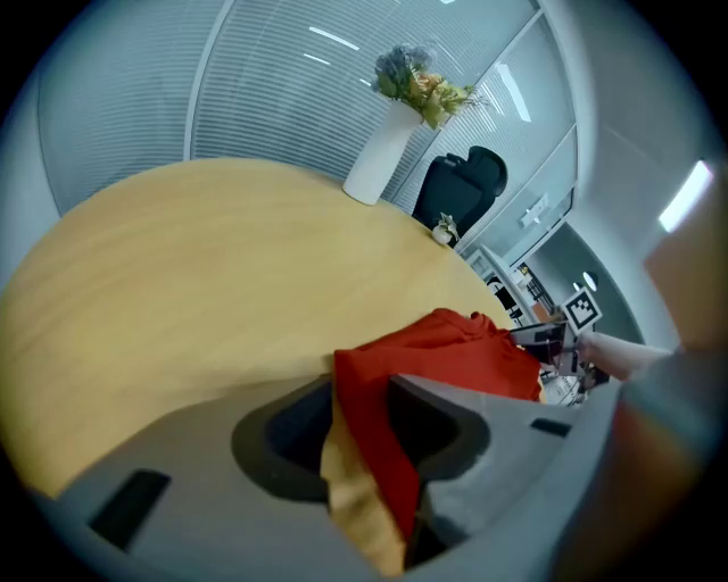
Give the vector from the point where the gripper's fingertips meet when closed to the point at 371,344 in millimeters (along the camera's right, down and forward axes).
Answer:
(1, -6, 36)

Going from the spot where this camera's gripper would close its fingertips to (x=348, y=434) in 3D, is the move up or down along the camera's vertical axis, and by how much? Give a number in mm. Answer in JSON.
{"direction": "down", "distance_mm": 40}

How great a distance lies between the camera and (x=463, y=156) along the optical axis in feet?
2.59

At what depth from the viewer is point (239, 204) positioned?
0.18 metres

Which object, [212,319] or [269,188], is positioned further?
[269,188]

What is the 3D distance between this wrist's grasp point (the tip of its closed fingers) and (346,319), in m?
0.05

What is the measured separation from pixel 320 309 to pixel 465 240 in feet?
5.90

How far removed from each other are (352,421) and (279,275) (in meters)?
0.13

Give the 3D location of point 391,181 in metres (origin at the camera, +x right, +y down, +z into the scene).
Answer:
(0.173, -0.622, 0.865)

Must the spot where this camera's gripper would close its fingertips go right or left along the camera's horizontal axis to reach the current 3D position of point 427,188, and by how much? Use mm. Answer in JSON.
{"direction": "right", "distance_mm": 355}

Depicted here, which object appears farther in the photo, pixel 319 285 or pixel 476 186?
pixel 476 186

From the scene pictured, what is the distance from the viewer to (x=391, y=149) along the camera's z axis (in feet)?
1.00

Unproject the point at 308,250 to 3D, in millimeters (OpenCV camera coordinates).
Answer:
(-59, -46, 186)

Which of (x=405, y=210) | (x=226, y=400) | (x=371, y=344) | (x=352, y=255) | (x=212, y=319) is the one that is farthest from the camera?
(x=405, y=210)

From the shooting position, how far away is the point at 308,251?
0.18m

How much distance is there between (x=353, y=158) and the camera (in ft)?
2.32

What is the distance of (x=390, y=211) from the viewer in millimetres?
459

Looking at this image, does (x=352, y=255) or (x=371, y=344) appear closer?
(x=371, y=344)

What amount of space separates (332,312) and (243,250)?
0.10 meters

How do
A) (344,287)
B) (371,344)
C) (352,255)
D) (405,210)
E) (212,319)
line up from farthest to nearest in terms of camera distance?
(405,210), (352,255), (344,287), (371,344), (212,319)

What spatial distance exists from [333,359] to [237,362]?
0.07m

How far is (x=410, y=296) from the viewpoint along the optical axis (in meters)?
0.23

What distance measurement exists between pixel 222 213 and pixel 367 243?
0.20 m

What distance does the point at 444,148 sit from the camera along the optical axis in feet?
2.42

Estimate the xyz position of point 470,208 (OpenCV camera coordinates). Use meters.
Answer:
(0.418, -0.317, 0.556)

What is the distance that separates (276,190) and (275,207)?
2.45 inches

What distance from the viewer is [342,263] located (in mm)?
201
